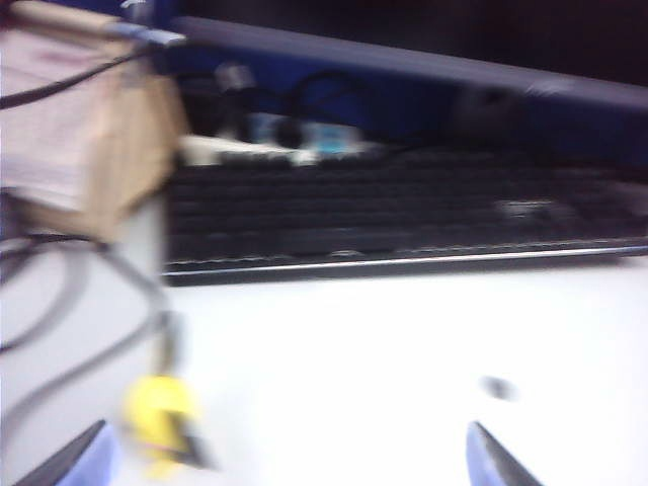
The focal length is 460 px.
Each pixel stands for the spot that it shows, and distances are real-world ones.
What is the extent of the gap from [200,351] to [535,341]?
23.3 centimetres

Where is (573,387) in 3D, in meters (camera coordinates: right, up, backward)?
(0.159, -0.094, -0.305)

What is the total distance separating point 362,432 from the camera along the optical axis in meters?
0.26

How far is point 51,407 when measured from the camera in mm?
243

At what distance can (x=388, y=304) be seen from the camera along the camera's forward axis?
1.129 ft

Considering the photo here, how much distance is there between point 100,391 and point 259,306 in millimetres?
109

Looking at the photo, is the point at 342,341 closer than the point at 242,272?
Yes

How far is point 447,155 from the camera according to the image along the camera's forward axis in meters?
0.45

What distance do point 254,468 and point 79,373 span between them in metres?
0.12

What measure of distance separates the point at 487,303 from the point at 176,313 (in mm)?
232

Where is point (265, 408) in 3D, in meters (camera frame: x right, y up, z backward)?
(-0.038, -0.093, -0.260)

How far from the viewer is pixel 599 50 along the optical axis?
373 millimetres

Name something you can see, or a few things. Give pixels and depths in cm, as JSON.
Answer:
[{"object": "doll", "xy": [163, 419], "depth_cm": 20.0}, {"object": "dark coin", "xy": [496, 387], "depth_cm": 29.6}, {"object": "white counter", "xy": [405, 345], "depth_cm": 31.3}]

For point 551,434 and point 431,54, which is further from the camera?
point 431,54

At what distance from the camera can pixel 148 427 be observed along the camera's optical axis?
0.20 m

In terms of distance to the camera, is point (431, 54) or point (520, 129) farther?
point (520, 129)

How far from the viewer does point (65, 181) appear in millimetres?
331

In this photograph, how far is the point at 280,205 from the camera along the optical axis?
0.36 metres
